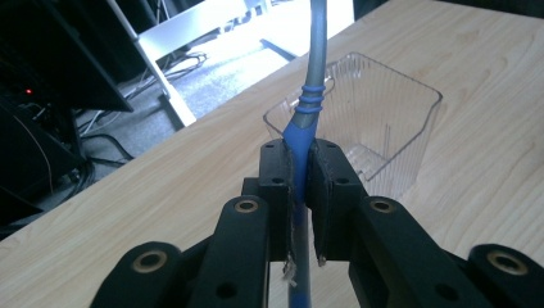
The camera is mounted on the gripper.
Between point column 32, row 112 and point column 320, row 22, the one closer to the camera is point column 320, row 22.
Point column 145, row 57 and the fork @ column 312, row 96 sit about 164.6 centimetres from each other.
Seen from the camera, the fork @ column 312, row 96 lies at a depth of 9.3 centimetres.
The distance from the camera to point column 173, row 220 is 32.9 centimetres.
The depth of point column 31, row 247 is 35.9 centimetres.
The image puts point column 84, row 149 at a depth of 162.1 centimetres.
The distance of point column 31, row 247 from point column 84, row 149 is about 149.6 centimetres.
